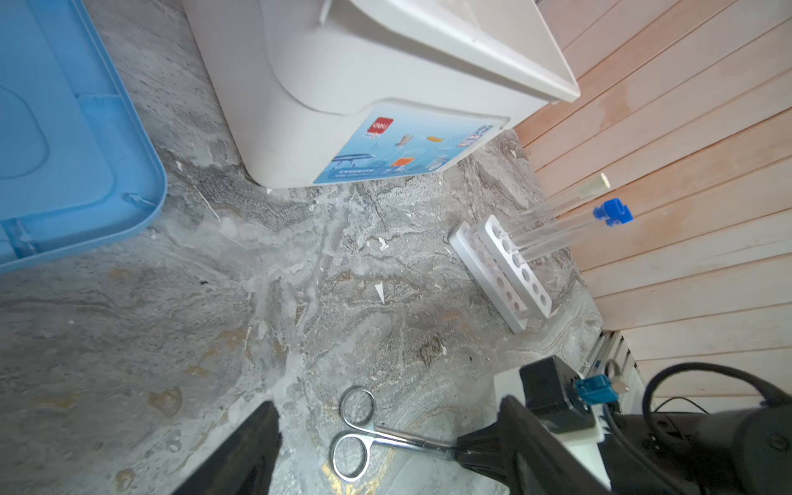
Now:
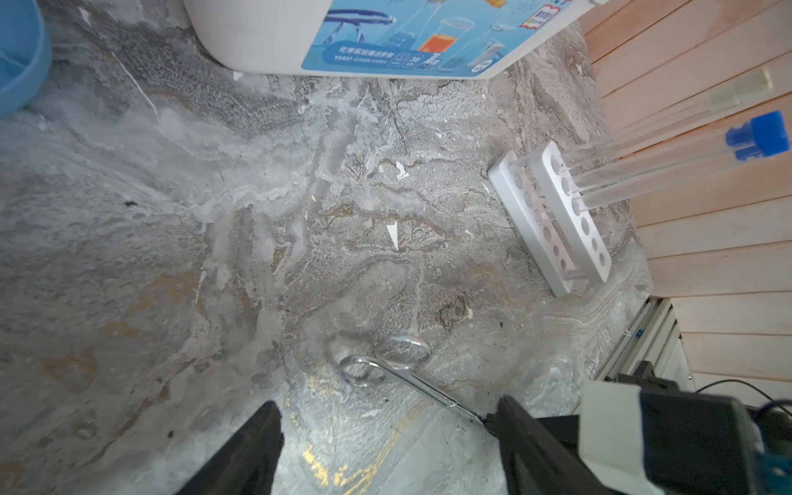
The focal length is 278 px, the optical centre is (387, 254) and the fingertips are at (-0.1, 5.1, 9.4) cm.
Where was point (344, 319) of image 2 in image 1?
[347, 358]
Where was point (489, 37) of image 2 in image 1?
[436, 153]
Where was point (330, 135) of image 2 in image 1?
[331, 223]
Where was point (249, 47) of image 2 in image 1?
[282, 177]
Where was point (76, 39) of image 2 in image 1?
[174, 180]
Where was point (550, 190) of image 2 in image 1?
[494, 250]
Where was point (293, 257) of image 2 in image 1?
[309, 313]
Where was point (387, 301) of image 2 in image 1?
[379, 343]
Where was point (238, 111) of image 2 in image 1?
[270, 214]
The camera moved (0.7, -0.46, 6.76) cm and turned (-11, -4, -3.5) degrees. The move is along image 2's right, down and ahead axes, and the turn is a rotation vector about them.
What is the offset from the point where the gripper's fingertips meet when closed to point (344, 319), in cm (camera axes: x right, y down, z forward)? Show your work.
In image 1: (347, 358)
Lens distortion: small, but non-square pixels can throw off triangulation
Depth ≈ 17.2 cm
Right of the camera ≈ -2.7 cm
Down from the camera ≈ 3.7 cm
From the fingertips = (right, down, depth) − fingertips = (-2.7, 3.7, 17.2) − (-0.1, 5.1, 9.4) = (-2.6, -1.4, 7.8) cm
Between the fingers? no
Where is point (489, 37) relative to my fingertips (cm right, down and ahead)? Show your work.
In image 1: (436, 153)
Lens distortion: small
Without the rotation = (436, 153) rotated by (11, 4, 3.5) degrees = (471, 89)
Parallax in y = 89 − 37 = 52 px
Pixels from centre = 89 − 254 = -165 px
Depth = (focal length × move down − pixels from centre × move ahead) ÷ parallax = (278 × (-0.46) − (-165) × 6.76) ÷ 52 = (-127.88 − (-1115.4)) ÷ 52 = 987.52 ÷ 52 = 19.0 cm
Right of the camera ≈ 7.0 cm
Down from the camera ≈ -13.9 cm
From the fingertips = (right, down, depth) − fingertips = (7.0, -13.9, 19.0) − (-0.1, 5.1, 9.4) = (7.1, -19.0, 9.6) cm
Between the fingers? no
